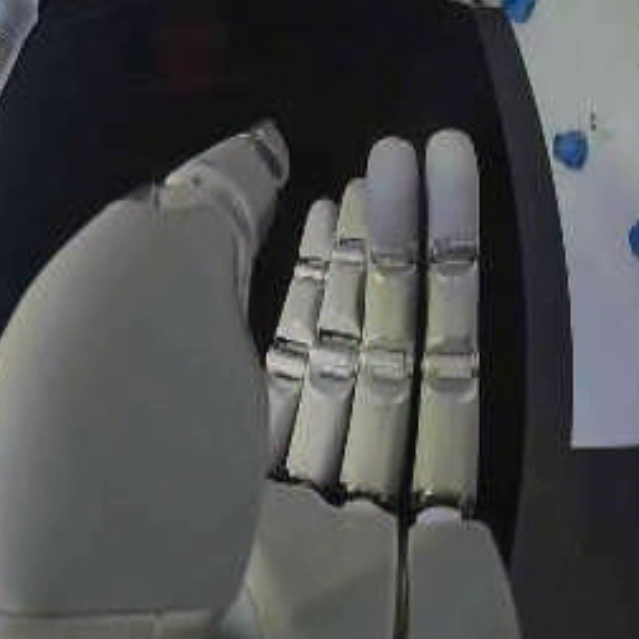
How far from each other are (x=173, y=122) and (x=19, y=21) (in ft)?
3.846

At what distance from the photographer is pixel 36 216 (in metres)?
0.681

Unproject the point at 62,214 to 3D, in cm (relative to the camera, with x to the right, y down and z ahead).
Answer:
(-64.2, -21.0, 67.9)

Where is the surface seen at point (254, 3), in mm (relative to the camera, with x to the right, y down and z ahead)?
(-138, -701, 782)

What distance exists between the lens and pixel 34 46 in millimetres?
884

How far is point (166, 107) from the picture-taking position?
728 millimetres

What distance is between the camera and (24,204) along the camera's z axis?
69.3 cm

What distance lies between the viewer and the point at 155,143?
70.6cm

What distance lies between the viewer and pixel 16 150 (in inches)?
29.38

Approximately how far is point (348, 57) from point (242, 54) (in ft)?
0.885

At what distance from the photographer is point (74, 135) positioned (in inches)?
28.92

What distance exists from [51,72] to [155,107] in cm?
58.9

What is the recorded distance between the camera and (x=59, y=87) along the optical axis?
0.793 metres

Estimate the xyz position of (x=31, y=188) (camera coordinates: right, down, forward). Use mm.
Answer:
(-803, -294, 704)

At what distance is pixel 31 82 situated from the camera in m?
0.826
